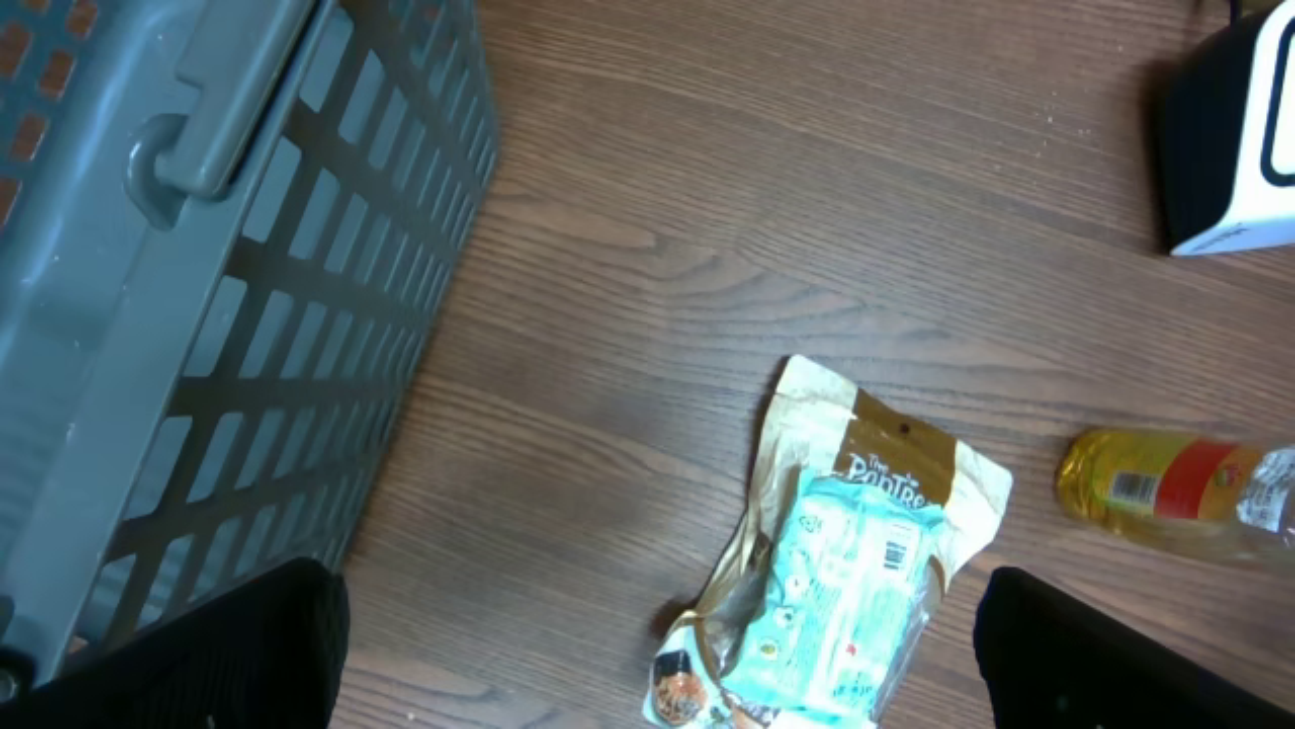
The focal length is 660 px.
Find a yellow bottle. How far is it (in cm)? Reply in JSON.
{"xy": [1184, 493], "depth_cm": 31.1}
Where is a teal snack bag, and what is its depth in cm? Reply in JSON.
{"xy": [875, 499], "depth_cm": 34.8}
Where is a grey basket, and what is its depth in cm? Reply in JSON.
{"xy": [239, 201], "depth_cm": 14.1}
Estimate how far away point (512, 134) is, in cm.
40.3
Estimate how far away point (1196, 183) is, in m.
0.371
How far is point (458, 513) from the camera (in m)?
0.389
